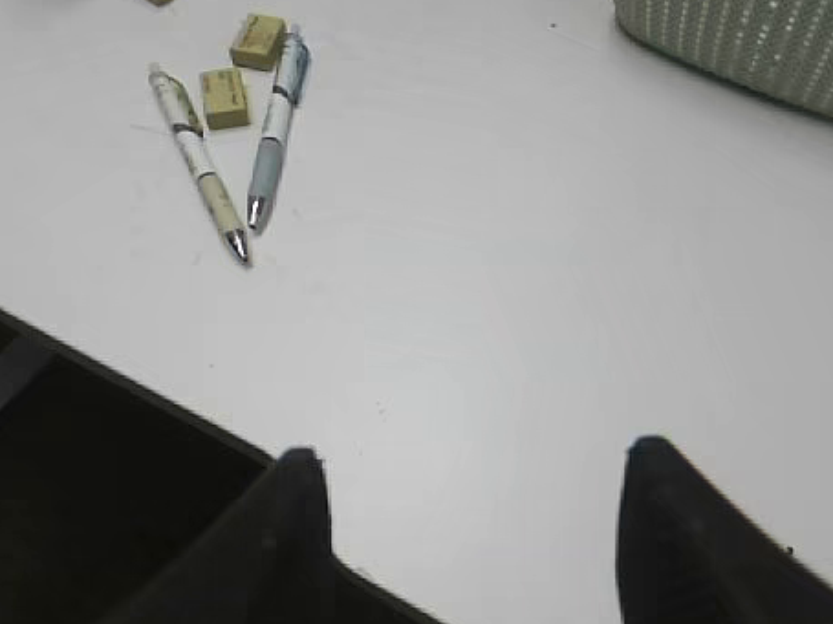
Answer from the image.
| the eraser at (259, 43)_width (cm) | 2.4 |
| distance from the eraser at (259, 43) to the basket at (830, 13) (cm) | 29.2 |
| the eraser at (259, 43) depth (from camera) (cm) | 48.7 |
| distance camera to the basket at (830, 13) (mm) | 430 |
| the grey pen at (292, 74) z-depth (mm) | 478 |
